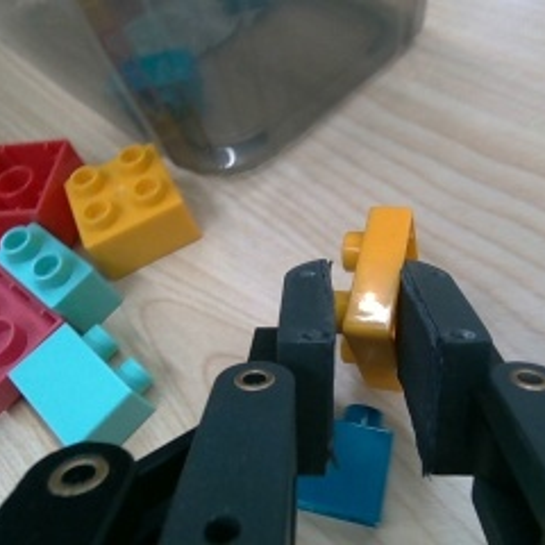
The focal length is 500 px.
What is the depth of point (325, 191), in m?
0.17
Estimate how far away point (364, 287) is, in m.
0.10
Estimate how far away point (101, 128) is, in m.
0.20
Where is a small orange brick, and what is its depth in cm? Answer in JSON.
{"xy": [380, 266], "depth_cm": 9.7}
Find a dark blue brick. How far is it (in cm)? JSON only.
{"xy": [350, 471], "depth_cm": 11.0}
